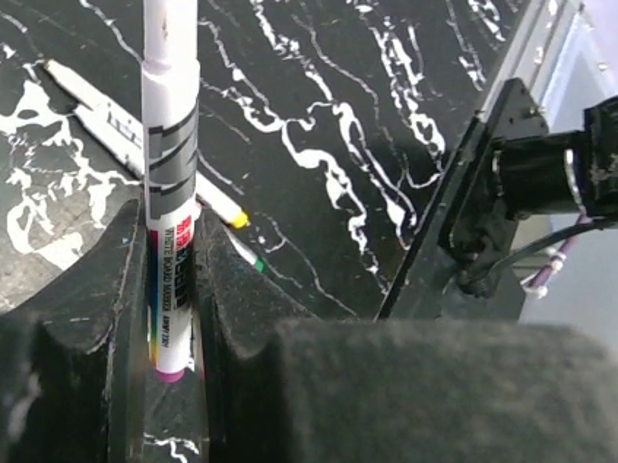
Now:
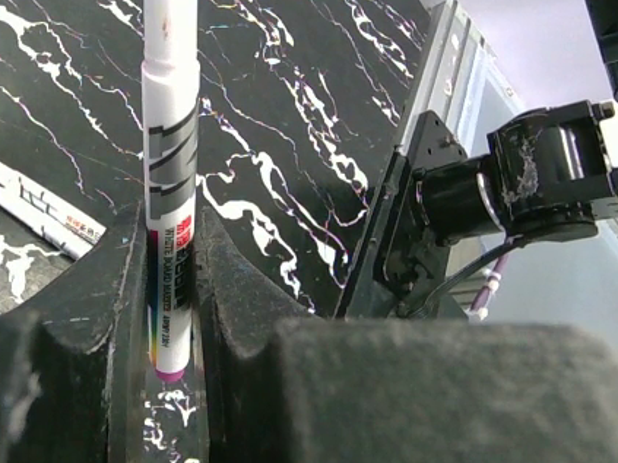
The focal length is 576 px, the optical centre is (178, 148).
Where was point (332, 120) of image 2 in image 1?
[416, 77]
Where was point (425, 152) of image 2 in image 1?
[507, 121]
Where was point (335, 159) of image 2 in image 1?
[415, 118]
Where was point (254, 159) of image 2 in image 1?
[335, 110]
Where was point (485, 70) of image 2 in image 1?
[580, 41]
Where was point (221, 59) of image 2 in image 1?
[312, 1]
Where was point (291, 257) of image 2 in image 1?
[361, 213]
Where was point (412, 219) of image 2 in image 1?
[485, 189]
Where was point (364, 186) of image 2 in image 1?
[440, 149]
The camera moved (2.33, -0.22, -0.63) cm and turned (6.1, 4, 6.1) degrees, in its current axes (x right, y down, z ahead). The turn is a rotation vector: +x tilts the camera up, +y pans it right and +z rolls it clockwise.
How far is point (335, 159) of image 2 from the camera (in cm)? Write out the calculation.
Same point in image 1: (415, 118)
Lens distortion: small
Corrected for the turn = (415, 118) rotated by (-6.1, -4, -6.1) degrees = (368, 157)
Disparity in x = 368 - 335 = 33 px
Pixels from centre = 368 - 178 = 190 px
Depth = (focal length * move right - pixels from centre * move ahead) / disparity = (576 * 2.33 - 190 * (-0.63)) / 33 = (1342.08 - (-119.7)) / 33 = 1461.78 / 33 = 44.3 cm
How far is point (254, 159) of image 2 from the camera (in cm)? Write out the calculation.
Same point in image 1: (335, 110)
Lens distortion: small
Corrected for the turn = (335, 110) rotated by (-6.1, -4, -6.1) degrees = (291, 157)
Disparity in x = 291 - 254 = 37 px
Pixels from centre = 291 - 178 = 113 px
Depth = (focal length * move right - pixels from centre * move ahead) / disparity = (576 * 2.33 - 113 * (-0.63)) / 37 = (1342.08 - (-71.19)) / 37 = 1413.27 / 37 = 38.2 cm
